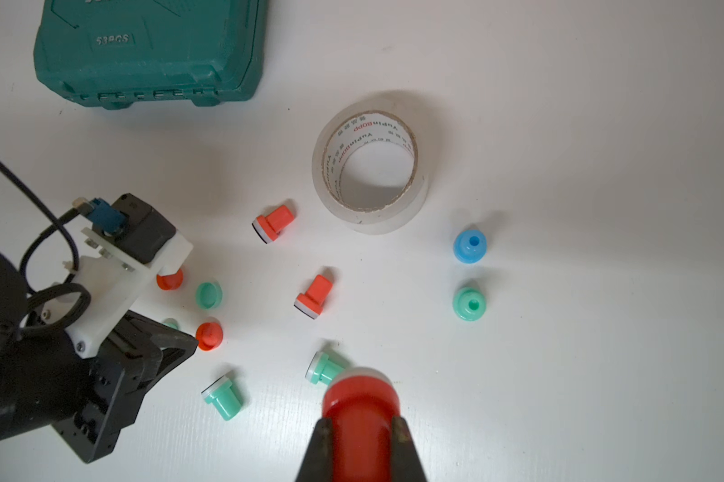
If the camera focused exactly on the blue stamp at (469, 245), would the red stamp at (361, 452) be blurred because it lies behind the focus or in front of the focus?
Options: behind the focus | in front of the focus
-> in front of the focus
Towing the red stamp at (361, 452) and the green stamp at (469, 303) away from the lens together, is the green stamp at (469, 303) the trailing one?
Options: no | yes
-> no
